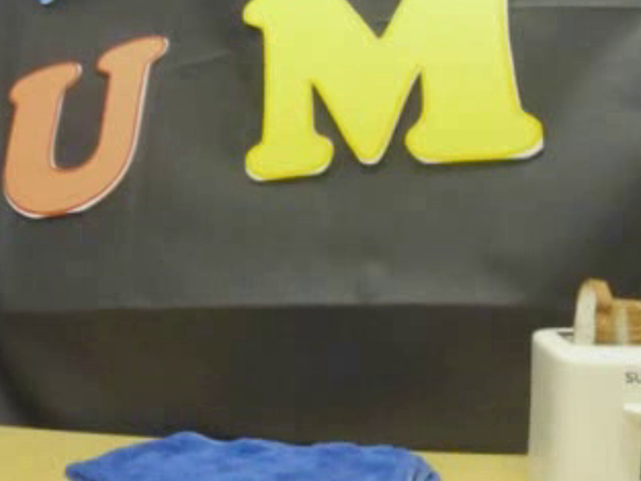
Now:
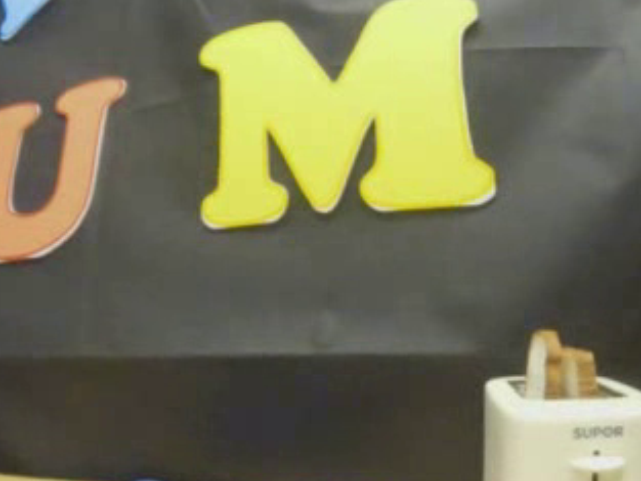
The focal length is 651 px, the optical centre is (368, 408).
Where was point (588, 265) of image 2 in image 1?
[637, 218]
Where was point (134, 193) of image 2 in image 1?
[176, 147]
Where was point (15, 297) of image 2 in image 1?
[55, 251]
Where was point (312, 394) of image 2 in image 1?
[357, 346]
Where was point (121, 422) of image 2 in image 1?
[162, 375]
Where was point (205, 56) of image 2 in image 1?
[249, 14]
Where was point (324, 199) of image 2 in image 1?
[370, 151]
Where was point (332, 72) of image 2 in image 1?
[377, 28]
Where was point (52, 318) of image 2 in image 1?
[93, 270]
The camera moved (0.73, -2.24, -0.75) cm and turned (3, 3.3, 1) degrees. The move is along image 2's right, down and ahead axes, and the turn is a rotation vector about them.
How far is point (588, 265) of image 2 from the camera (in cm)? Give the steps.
Same point in image 1: (637, 218)
Lens distortion: too large to triangulate
Depth ≈ 61.7 cm
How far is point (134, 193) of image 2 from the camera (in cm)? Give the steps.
Same point in image 1: (176, 147)
Lens distortion: too large to triangulate
Depth ≈ 77.2 cm
